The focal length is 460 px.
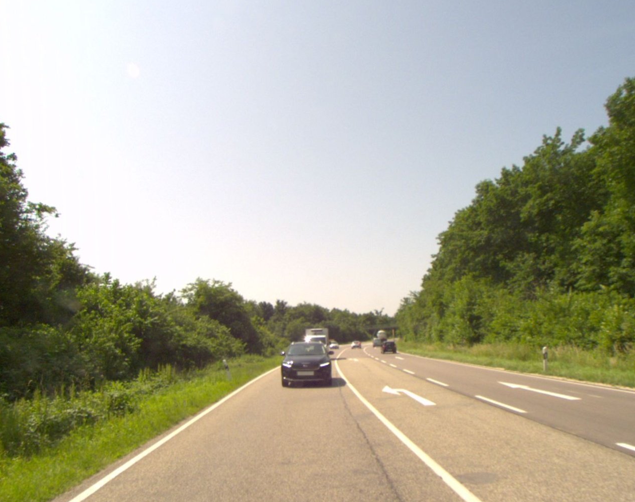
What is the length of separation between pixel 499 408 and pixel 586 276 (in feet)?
104

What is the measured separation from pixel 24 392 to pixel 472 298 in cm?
4163

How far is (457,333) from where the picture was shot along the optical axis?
43.3 m

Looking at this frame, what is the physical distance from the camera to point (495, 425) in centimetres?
846

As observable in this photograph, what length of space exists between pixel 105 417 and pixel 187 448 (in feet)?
12.8

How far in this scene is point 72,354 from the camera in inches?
683

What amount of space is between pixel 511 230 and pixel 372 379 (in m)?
39.5

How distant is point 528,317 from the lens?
33215 millimetres

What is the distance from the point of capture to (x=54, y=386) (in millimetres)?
13756

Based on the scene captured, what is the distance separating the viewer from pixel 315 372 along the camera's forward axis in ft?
56.7

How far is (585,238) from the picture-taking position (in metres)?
37.7

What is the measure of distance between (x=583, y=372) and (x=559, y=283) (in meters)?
28.9

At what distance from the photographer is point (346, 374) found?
2260cm

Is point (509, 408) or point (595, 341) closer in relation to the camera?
point (509, 408)

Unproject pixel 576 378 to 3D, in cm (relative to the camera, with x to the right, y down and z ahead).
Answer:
(919, 454, 1603)

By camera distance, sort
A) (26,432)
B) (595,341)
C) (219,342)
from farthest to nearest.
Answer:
(219,342) > (595,341) > (26,432)

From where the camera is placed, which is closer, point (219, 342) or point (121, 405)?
point (121, 405)

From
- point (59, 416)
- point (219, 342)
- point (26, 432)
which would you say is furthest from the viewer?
point (219, 342)

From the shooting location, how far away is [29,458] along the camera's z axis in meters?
7.00

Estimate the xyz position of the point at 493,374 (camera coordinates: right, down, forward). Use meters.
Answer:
(7.75, 5.45, 19.77)

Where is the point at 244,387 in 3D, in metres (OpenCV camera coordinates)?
(-2.92, 5.44, 17.49)

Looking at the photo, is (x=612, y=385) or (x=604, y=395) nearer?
(x=604, y=395)

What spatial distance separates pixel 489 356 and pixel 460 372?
35.0 feet
